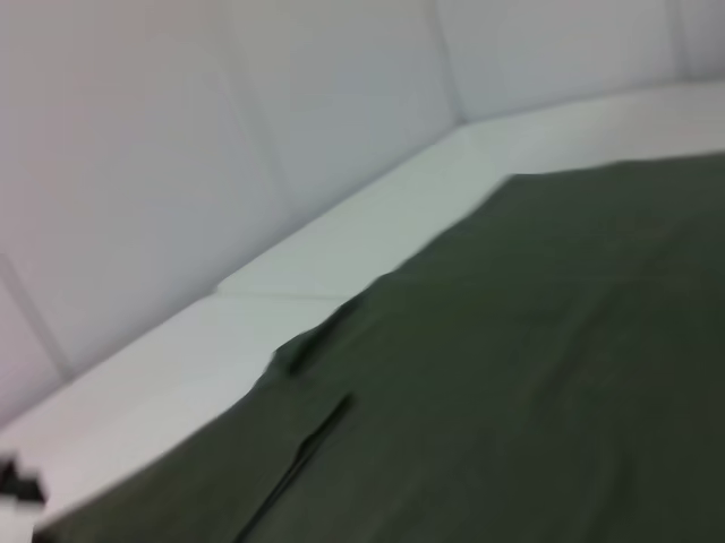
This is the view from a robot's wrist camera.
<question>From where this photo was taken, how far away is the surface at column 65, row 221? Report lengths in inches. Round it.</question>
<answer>~33 inches</answer>
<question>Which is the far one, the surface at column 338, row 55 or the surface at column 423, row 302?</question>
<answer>the surface at column 338, row 55</answer>
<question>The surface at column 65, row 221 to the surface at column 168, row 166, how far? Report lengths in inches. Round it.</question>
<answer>~6 inches</answer>
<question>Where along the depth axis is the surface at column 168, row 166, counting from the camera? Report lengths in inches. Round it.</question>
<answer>~36 inches</answer>
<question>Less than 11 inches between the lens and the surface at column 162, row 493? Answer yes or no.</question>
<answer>no</answer>
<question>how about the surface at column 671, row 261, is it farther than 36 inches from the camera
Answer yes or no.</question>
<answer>no</answer>
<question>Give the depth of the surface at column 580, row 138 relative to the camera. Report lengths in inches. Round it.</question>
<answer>~36 inches</answer>
